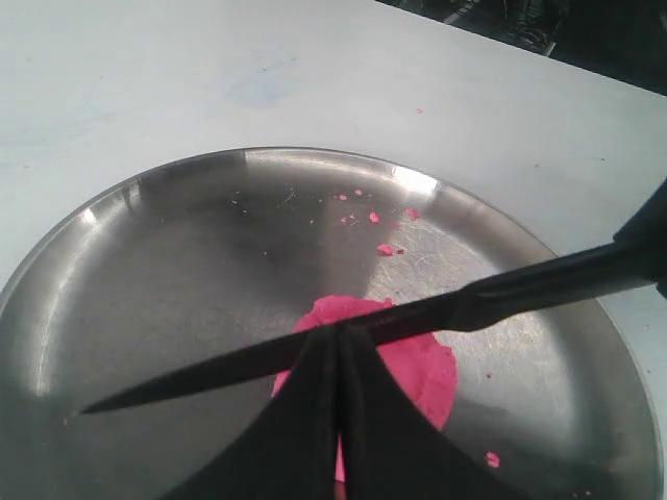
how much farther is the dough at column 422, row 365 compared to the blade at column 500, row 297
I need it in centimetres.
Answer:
Estimated 5.0 centimetres.
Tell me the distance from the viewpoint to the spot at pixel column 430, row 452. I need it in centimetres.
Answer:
I'd say 6.9 centimetres.
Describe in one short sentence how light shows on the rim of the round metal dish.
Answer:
Bright highlights reflect off parts of the shiny rim.
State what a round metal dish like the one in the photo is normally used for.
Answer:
Holding or serving food
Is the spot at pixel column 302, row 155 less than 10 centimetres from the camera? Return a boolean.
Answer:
False
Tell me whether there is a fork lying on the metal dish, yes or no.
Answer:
No, there is no fork.
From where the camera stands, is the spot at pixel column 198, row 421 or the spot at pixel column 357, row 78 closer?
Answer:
The spot at pixel column 198, row 421 sits closer.
